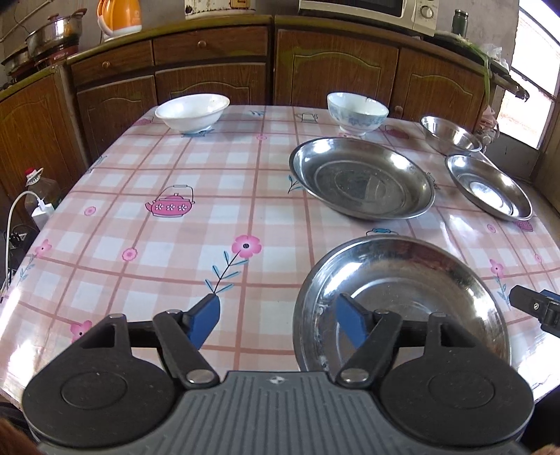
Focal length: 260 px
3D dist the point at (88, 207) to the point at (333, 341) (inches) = 14.4
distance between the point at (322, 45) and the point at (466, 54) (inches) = 21.0
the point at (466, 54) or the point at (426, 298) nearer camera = point at (426, 298)
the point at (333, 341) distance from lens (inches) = 7.9
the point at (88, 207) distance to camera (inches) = 12.0
